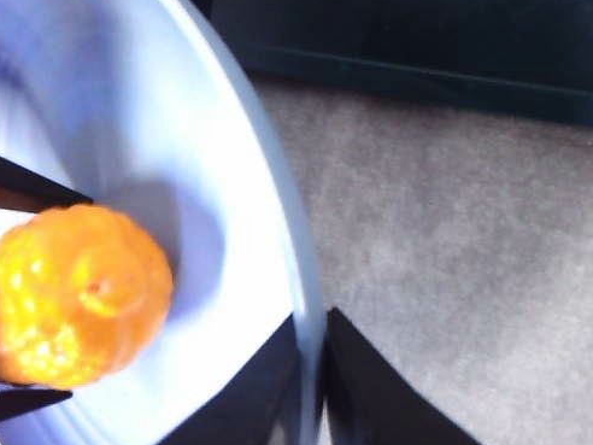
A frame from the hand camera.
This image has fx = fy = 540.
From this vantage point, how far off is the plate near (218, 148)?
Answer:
I'd say 4.9in.
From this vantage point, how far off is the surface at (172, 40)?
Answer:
I'd say 4.8in.
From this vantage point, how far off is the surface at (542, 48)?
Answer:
I'd say 6.5in.
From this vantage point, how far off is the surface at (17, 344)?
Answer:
I'd say 5.0in.
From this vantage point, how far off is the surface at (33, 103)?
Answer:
I'd say 6.7in.
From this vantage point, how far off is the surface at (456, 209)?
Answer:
I'd say 7.4in.
